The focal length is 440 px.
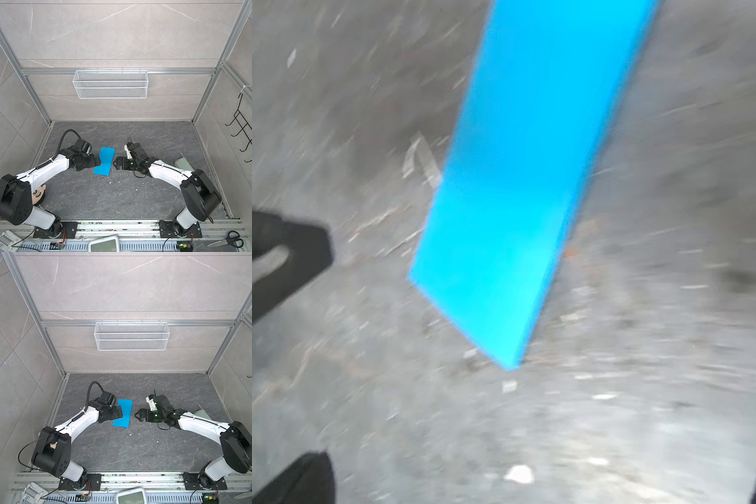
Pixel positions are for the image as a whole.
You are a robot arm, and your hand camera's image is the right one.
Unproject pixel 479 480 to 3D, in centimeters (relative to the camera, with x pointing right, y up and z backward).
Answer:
(-1.1, -10.9, -23.6)

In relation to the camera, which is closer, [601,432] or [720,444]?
[720,444]

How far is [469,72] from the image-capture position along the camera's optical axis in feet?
0.848

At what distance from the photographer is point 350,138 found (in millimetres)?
336

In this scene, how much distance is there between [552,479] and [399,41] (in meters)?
0.270

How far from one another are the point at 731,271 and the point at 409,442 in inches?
8.05

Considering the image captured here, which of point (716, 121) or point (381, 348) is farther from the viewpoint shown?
point (381, 348)

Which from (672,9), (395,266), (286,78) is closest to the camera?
(672,9)

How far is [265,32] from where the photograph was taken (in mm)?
450

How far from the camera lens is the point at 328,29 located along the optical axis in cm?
36.9

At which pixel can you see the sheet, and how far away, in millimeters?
(547, 134), 220 millimeters

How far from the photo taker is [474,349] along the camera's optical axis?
244 millimetres

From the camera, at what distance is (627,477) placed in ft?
0.607

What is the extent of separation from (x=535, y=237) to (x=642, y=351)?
0.239 feet

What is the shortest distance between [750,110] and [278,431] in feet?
1.274

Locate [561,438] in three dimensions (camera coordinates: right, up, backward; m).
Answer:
(0.027, -0.080, -0.206)

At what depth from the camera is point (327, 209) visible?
349 millimetres

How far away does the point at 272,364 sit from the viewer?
0.388 m
